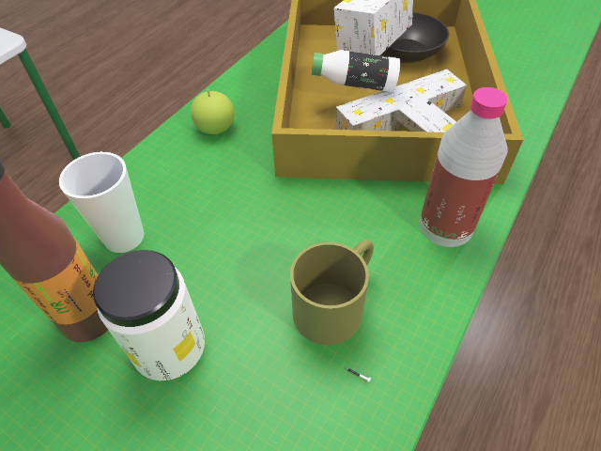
The photo places the mug at (330,286) at a depth of 53.1 centimetres.
For the box at (423,116) versus the bowl at (420,39), the deeper object is the bowl.
From where the picture was taken, the bottle at (465,171) is about 47.4 centimetres away.
Measured from the camera, point (224,62) is 208.6 centimetres away.
The camera depth at point (376,48) is 71.2 centimetres.
